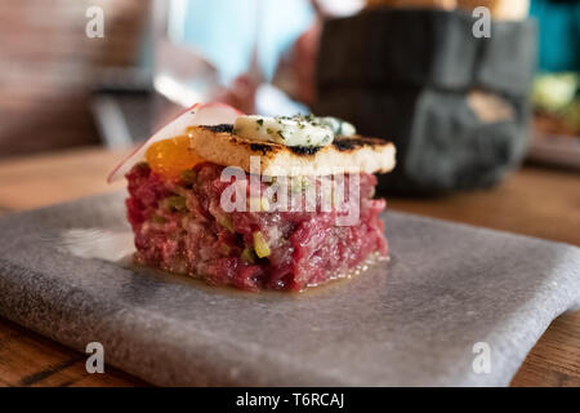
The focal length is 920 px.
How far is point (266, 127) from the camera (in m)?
0.309
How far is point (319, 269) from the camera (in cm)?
32.4
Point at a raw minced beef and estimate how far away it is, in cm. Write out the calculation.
Pixel: (235, 238)
Edges: (129, 217), (387, 251)
Apparent span = sqrt((387 - 129)^2 + (251 - 217)^2) = 260 px
Actual span ≈ 9.2 cm
Distance from the camera = focal length * actual span / apparent span = 920 * 9.2 / 260 = 32.6 cm
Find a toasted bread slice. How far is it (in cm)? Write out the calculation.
Pixel: (291, 156)
Edges: (191, 146), (392, 161)
Apparent span = sqrt((392 - 191)^2 + (161 - 146)^2) = 202 px
Actual span ≈ 6.9 cm
Distance from the camera = focal length * actual span / apparent span = 920 * 6.9 / 202 = 31.4 cm
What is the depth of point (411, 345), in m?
0.262
